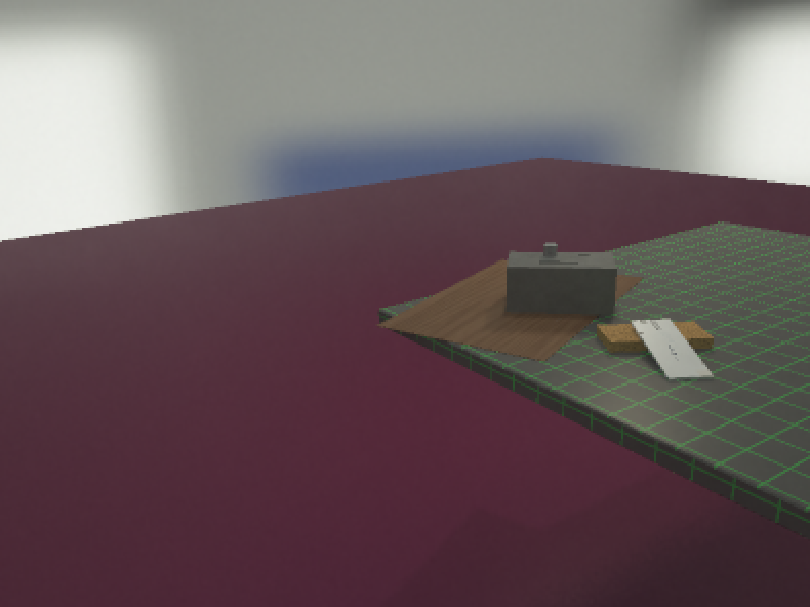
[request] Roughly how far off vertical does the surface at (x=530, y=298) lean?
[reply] Approximately 0 deg.
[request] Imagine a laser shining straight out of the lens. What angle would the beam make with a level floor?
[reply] Approximately 19 deg.
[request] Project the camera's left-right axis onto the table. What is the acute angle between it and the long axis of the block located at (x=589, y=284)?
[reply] Approximately 10 deg.
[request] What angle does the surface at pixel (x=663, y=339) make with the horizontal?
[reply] Approximately 9 deg.
